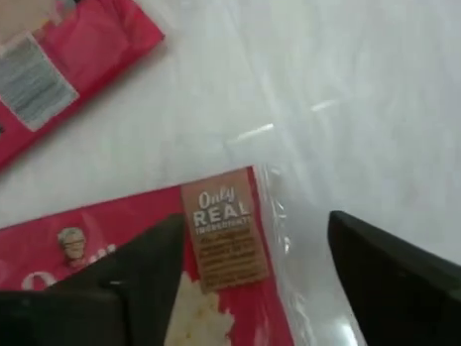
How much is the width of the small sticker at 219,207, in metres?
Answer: 0.024 m.
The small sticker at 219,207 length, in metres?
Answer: 0.041 m.
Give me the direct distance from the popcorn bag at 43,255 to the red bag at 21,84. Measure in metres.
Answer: 0.072 m.
